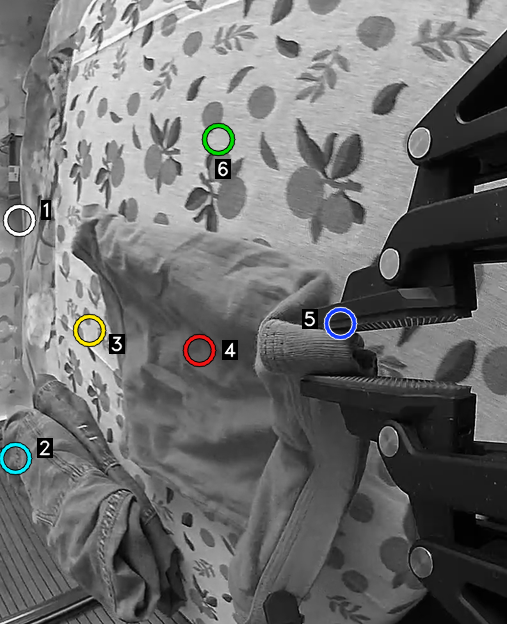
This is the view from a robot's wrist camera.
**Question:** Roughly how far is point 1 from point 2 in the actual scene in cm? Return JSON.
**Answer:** {"value_cm": 183.4}

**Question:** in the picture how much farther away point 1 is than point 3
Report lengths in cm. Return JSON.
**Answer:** {"value_cm": 142.7}

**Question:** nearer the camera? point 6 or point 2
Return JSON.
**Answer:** {"value": "point 6"}

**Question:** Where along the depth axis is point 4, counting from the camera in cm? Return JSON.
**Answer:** {"value_cm": 26.2}

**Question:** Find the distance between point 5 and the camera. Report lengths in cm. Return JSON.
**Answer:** {"value_cm": 10.6}

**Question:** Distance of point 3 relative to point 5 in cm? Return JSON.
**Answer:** {"value_cm": 35.2}

